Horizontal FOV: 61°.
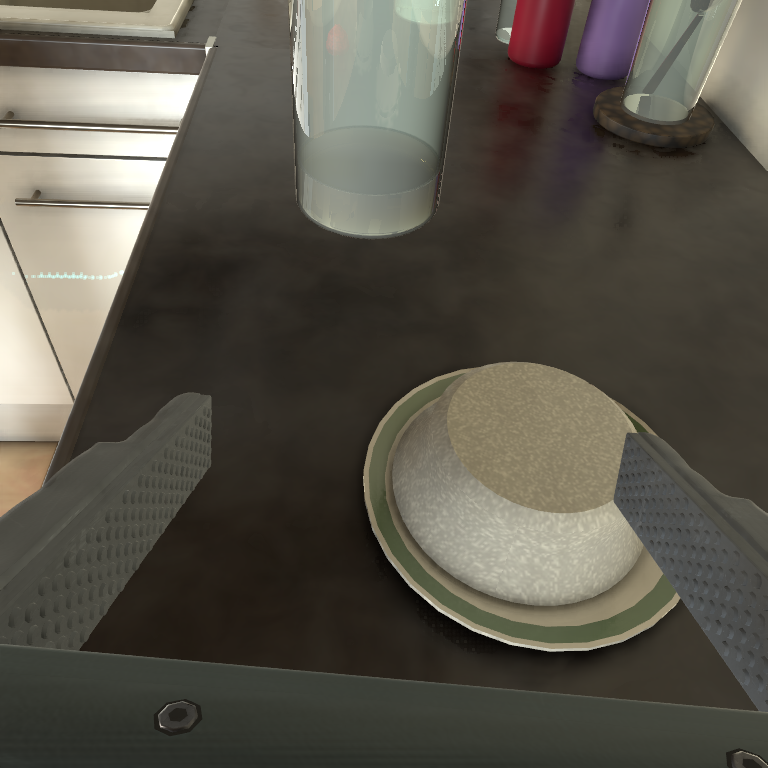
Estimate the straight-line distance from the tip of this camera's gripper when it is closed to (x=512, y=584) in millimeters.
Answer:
153

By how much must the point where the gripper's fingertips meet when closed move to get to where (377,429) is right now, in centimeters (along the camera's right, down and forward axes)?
(-1.4, 0.7, 18.7)

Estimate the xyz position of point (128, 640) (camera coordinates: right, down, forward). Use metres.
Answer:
(-0.123, 0.124, 0.316)

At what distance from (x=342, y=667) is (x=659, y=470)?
0.659 ft

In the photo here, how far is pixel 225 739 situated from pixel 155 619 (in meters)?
0.29

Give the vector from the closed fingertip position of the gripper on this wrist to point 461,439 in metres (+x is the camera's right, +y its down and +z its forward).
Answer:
(0.030, 0.008, 0.128)

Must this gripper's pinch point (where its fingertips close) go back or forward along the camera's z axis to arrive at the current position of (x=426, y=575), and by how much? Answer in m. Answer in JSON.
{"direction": "forward", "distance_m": 0.126}

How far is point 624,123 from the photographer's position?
728mm

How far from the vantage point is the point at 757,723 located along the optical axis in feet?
0.24

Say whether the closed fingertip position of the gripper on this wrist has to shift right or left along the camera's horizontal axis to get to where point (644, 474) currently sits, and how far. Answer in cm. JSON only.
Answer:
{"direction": "right", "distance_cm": 6.4}

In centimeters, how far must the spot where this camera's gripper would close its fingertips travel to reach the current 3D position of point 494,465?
12.9

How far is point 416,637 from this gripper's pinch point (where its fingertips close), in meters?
0.16

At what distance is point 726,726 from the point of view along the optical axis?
0.07 meters

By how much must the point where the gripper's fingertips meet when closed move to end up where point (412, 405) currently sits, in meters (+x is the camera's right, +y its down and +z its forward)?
(0.008, -0.007, 0.205)

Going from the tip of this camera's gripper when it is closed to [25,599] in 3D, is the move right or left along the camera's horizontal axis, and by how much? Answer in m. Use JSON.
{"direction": "left", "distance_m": 0.066}

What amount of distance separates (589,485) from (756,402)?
0.21 m

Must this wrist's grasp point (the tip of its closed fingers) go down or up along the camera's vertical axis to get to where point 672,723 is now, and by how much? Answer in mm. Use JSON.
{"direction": "down", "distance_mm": 17}

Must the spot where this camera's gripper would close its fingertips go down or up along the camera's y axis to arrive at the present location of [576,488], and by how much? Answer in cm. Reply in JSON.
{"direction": "down", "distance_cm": 3.1}

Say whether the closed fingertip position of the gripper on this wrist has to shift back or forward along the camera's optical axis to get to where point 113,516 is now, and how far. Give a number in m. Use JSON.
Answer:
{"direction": "back", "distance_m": 0.074}

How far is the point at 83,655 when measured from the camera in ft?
0.24
